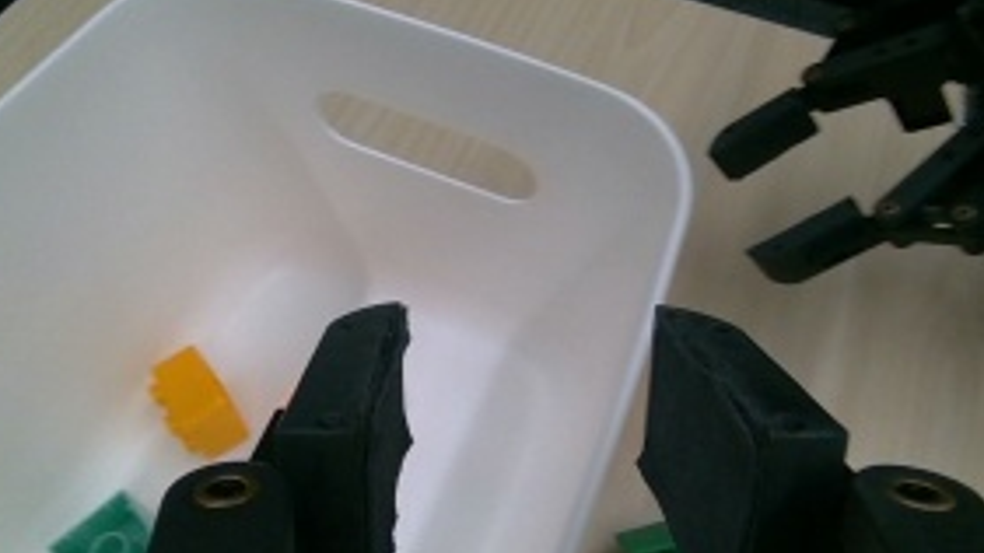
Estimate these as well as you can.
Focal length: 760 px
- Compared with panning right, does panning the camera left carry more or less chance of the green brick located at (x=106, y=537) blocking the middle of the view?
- more
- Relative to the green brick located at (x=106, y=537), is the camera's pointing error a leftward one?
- no
